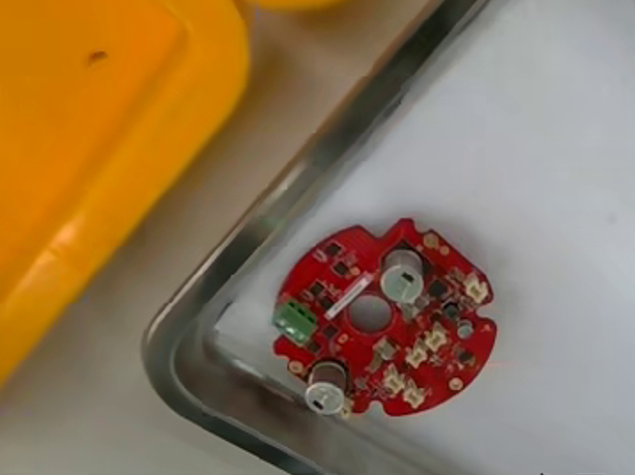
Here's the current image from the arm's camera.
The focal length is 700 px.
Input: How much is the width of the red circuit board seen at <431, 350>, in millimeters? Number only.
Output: 91
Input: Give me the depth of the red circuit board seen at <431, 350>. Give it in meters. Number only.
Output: 0.291
